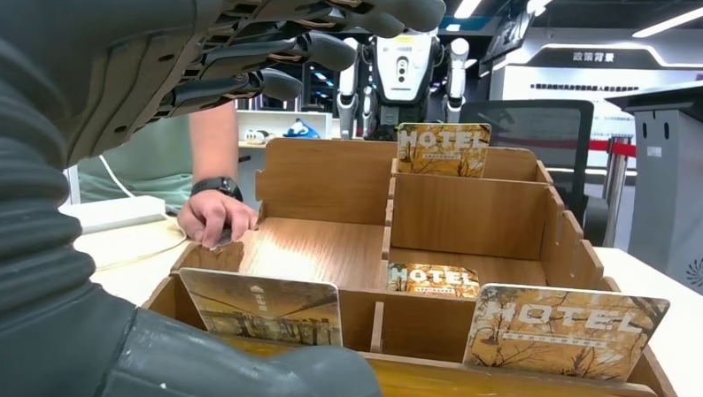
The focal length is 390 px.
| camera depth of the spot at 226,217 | 451 mm |
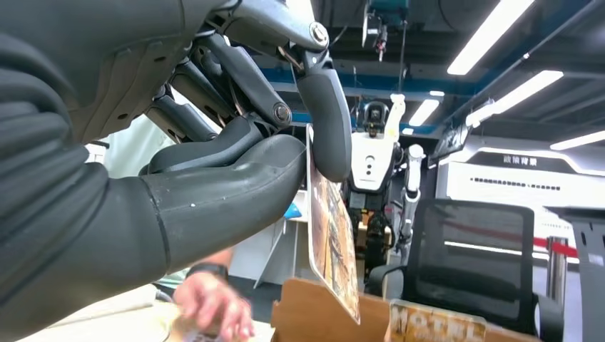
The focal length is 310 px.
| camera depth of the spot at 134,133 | 724 mm |
